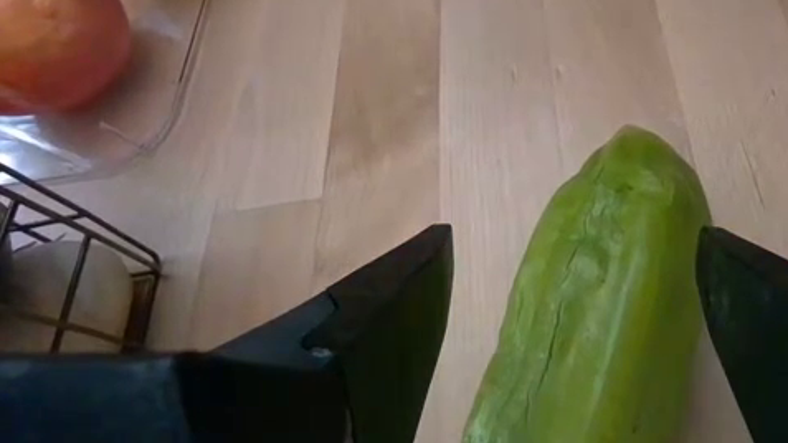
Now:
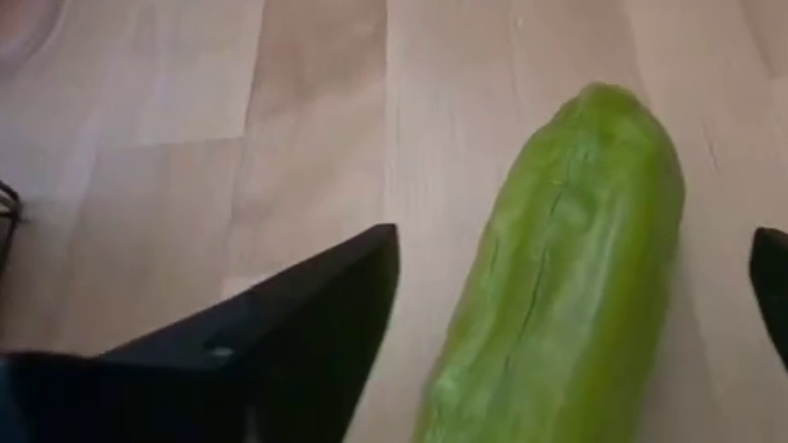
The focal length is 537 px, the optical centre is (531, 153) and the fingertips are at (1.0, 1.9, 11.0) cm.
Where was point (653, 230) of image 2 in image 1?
[670, 279]
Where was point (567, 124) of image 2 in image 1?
[589, 178]
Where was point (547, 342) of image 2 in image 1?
[561, 392]
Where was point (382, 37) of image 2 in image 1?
[435, 97]
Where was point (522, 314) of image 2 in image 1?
[541, 365]
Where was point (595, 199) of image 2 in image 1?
[609, 252]
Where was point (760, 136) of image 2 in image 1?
out of view
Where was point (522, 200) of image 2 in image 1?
[543, 255]
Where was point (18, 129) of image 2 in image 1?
[157, 202]
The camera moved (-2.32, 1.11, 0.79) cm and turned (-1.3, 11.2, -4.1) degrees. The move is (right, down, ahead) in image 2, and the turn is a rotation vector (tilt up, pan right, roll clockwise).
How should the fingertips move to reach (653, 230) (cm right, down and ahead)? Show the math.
Match in image 1: (670, 279)
Lens distortion: small
With the camera's turn undone = (670, 279) rotated by (1.3, -11.2, 4.1) degrees = (553, 268)
Parallax in x = 553 - 653 = -100 px
Pixels from centre = 553 - 531 = 22 px
Depth = (focal length × move right - pixels from centre × move ahead) / parallax = (537 × (-2.32) - 22 × 0.79) / (-100) = (-1245.84 - 17.38) / (-100) = -1263.22 / (-100) = 12.6 cm
Right of the camera = (x - centre x) × depth / focal length = (653 - 531) × 12.6 / 537 = 2.9 cm
Down from the camera = (y - centre y) × depth / focal length = (230 - 153) × 12.6 / 537 = 1.8 cm
Offset = (right, down, depth) - fingertips = (2.9, 1.8, 12.6) - (1.0, 1.9, 11.0) = (1.9, -0.1, 1.6) cm
Between the fingers? no
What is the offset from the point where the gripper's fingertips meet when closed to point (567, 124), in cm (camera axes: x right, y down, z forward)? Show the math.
Match in image 1: (589, 178)
Lens distortion: small
With the camera's turn undone = (589, 178) rotated by (1.3, -11.2, 4.1) degrees = (482, 166)
Parallax in x = 482 - 567 = -85 px
Pixels from centre = 482 - 531 = -49 px
Depth = (focal length × move right - pixels from centre × move ahead) / parallax = (537 × (-2.32) - (-49) × 0.79) / (-85) = (-1245.84 - (-38.71)) / (-85) = -1207.13 / (-85) = 14.2 cm
Right of the camera = (x - centre x) × depth / focal length = (567 - 531) × 14.2 / 537 = 1.0 cm
Down from the camera = (y - centre y) × depth / focal length = (124 - 153) × 14.2 / 537 = -0.8 cm
Offset = (right, down, depth) - fingertips = (1.0, -0.8, 14.2) - (1.0, 1.9, 11.0) = (0.0, -2.7, 3.2) cm
Between the fingers? no
